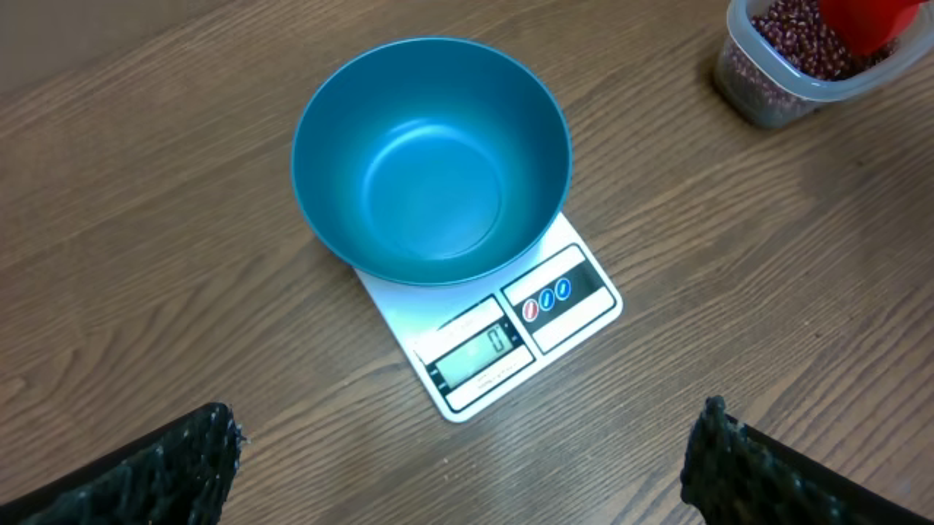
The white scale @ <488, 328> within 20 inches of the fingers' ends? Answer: Yep.
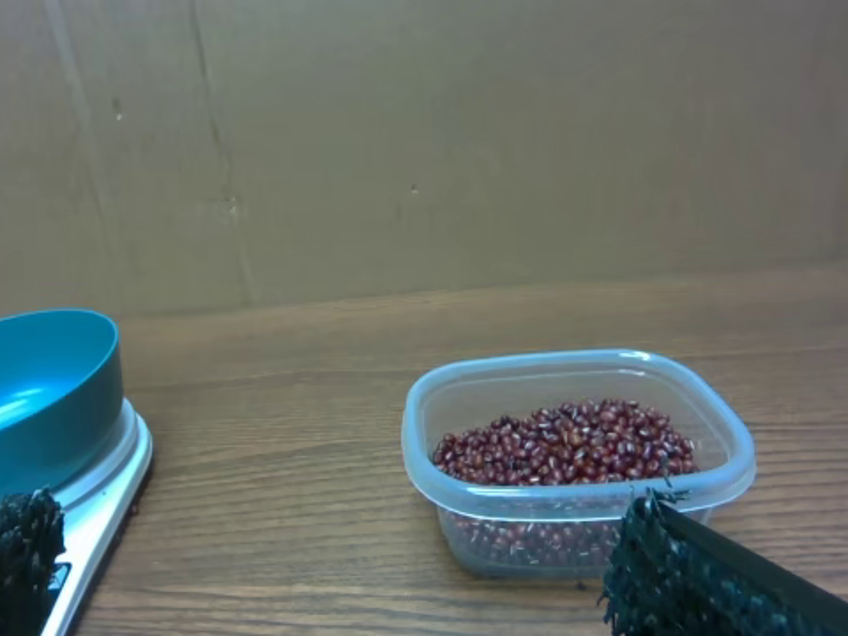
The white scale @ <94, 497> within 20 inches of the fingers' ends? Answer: Yep.
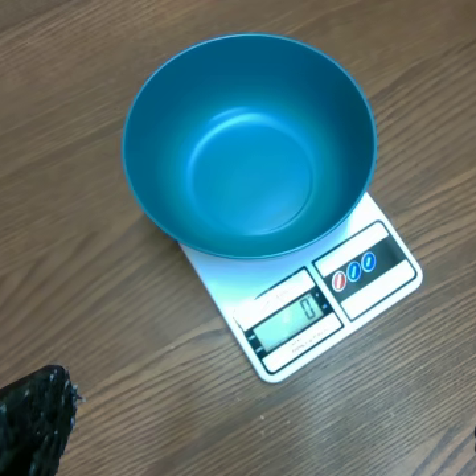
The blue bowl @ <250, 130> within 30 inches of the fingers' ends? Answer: Yep.
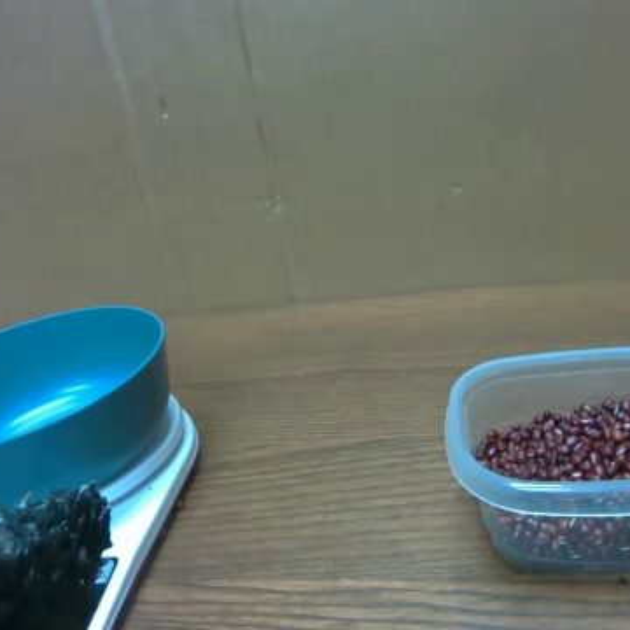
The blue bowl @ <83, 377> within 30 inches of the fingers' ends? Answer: Yep.
